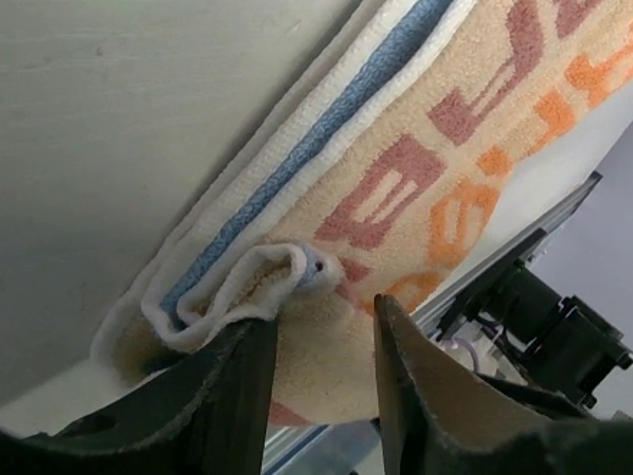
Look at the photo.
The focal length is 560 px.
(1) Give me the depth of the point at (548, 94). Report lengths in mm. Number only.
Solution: 177
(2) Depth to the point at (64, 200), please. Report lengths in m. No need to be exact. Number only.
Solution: 0.09
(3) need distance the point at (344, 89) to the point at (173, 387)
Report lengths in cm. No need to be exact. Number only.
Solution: 6
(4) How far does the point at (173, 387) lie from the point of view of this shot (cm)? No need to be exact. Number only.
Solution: 9
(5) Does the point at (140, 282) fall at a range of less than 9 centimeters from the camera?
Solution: No
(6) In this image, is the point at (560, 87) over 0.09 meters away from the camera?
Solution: Yes
